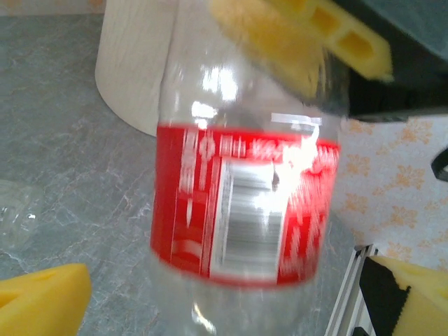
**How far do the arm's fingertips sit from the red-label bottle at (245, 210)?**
~0.026 meters

